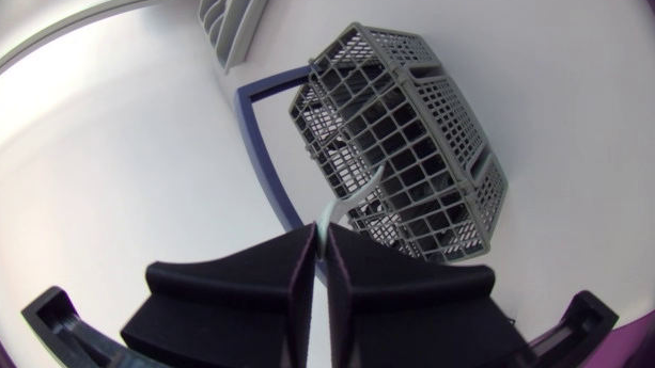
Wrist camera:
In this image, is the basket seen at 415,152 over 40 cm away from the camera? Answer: No
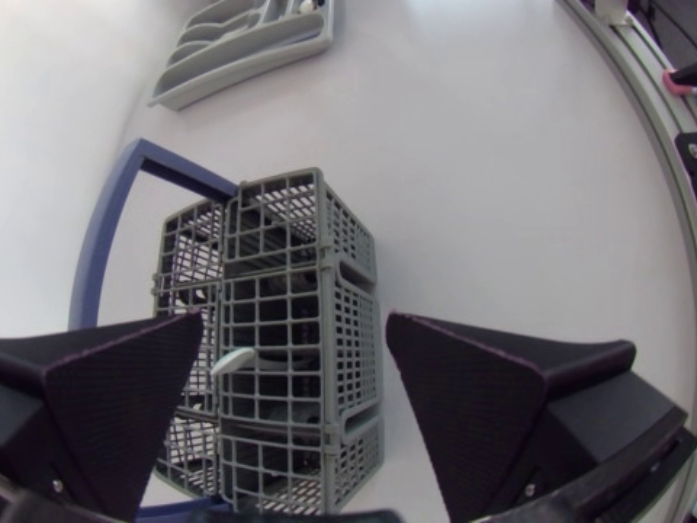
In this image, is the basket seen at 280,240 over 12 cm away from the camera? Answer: Yes
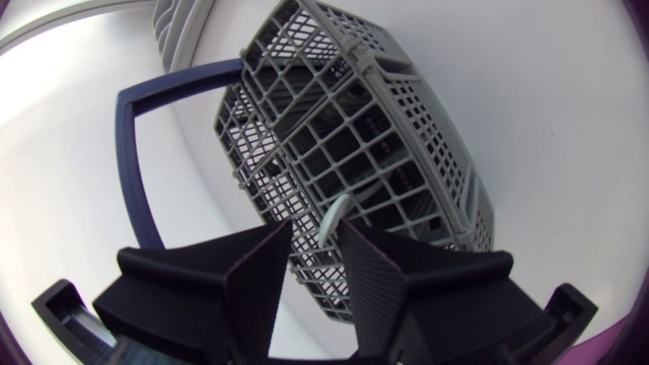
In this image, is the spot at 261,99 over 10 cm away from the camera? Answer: Yes
